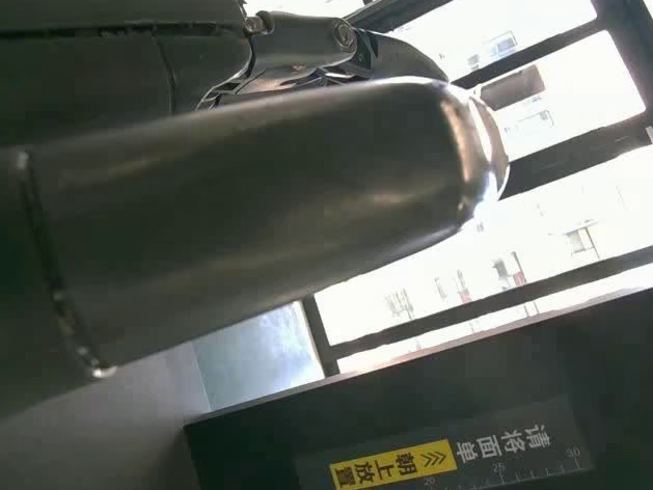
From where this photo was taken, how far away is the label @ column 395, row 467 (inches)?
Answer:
The label @ column 395, row 467 sits 12.9 inches from the camera.
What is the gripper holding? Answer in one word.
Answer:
Nothing
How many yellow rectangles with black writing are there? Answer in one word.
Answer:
One
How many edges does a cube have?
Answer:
Twelve edges
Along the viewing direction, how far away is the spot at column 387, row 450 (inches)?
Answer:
The camera's distance to the spot at column 387, row 450 comes out to 13.0 inches.
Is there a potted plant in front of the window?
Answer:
No, there is no potted plant in front of the window.
